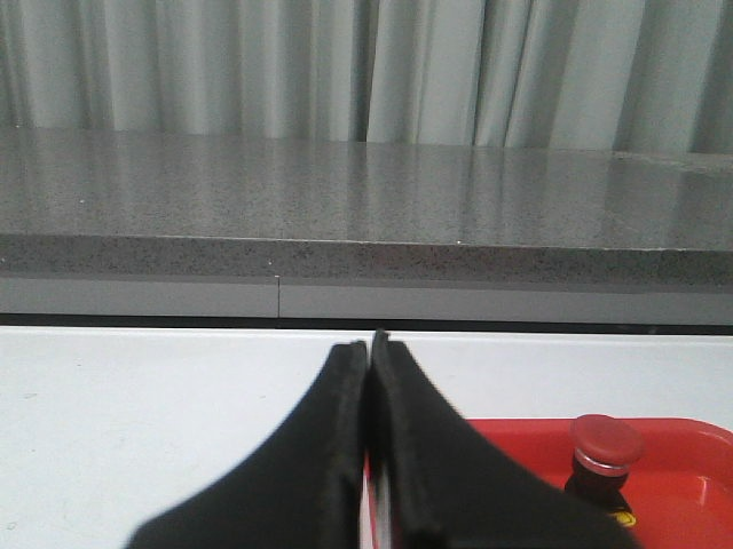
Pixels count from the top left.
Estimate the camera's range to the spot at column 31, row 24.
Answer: Approximately 1011 mm.
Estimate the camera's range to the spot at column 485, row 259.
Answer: Approximately 561 mm.
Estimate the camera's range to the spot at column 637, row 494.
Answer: Approximately 379 mm.
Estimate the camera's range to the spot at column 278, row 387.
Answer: Approximately 484 mm.
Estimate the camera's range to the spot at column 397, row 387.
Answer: Approximately 93 mm.
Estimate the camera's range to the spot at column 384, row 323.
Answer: Approximately 594 mm.
